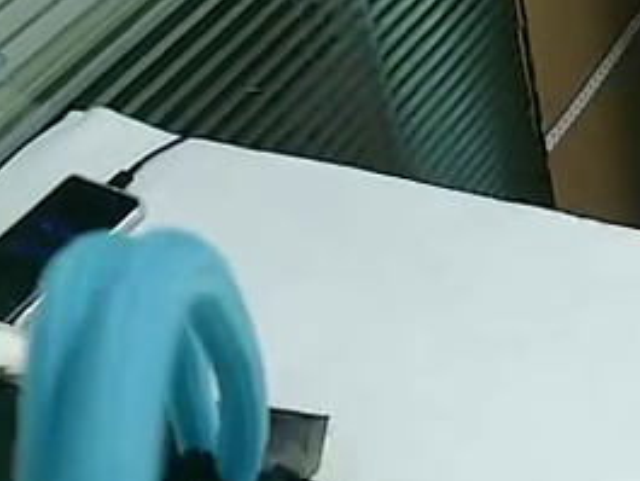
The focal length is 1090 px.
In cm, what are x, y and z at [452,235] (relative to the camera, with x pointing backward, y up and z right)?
(-61.1, 0.2, 7.3)

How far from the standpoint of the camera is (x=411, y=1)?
1.08m

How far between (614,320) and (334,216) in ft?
0.59

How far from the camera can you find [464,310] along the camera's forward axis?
57.2 centimetres

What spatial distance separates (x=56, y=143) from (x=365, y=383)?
304mm

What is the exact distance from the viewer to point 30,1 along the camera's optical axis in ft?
2.57

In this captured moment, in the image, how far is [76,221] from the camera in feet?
2.18

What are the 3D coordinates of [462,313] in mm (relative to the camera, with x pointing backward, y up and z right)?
(-572, -38, 74)

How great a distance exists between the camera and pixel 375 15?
1049 mm

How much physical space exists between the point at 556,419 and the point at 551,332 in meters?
0.05

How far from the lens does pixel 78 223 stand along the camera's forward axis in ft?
2.17

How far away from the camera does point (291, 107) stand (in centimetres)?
99.9

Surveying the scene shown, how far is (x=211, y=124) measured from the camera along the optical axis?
93.2 centimetres

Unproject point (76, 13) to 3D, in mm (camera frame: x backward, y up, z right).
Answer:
(-810, 167, -180)

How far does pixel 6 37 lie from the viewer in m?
0.77
